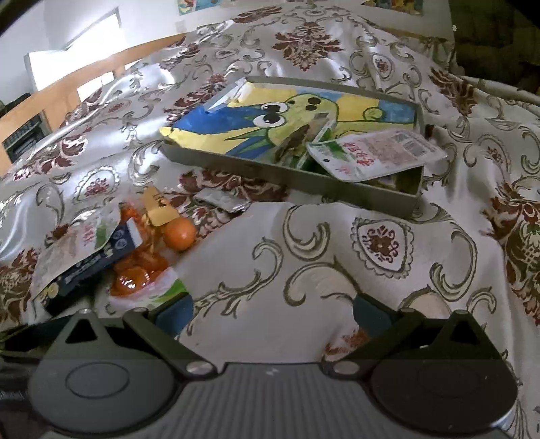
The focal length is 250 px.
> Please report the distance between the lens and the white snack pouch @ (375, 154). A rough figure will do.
0.26 m.
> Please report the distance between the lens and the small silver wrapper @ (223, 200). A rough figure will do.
0.27 m.
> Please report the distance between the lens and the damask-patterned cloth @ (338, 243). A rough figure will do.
0.20 m.
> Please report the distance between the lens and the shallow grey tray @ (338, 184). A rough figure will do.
0.25 m.
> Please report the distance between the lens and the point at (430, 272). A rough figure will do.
0.18 m.
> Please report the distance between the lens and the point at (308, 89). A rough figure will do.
0.42 m.
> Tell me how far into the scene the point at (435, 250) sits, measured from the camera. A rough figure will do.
0.19 m.
